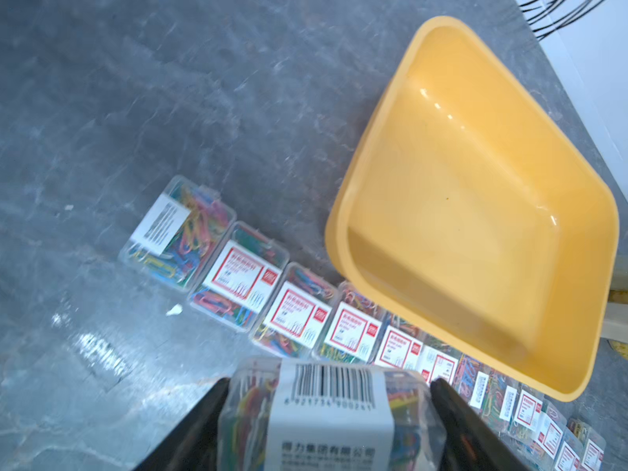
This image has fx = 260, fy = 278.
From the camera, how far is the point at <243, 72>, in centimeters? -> 23.9 cm.
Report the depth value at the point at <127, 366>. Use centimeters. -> 20.4 cm.
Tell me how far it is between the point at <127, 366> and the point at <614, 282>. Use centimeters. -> 64.8 cm.
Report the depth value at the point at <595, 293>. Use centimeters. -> 29.6 cm.
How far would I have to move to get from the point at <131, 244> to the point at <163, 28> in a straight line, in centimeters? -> 16.4 cm.
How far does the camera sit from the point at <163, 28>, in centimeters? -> 22.1 cm.
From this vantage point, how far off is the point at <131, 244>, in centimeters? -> 18.7 cm.
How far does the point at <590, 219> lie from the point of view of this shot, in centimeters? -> 32.2 cm.
